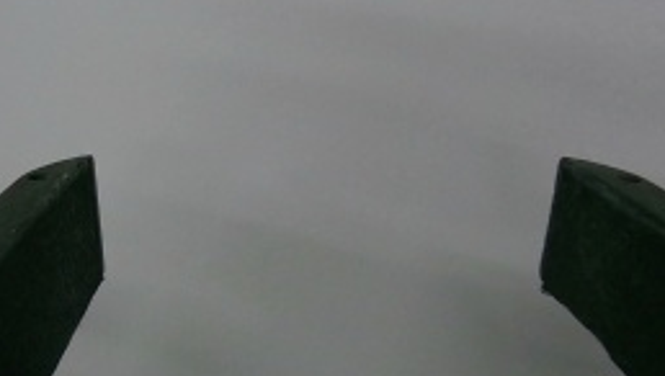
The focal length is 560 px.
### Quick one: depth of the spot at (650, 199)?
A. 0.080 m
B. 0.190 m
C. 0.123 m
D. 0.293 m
A.

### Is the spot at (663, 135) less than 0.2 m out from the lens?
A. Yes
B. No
A.

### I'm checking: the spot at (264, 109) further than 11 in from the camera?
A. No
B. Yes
A.

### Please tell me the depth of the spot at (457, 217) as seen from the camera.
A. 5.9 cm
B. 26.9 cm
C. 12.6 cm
C.

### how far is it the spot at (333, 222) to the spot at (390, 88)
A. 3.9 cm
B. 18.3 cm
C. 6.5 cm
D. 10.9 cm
A.

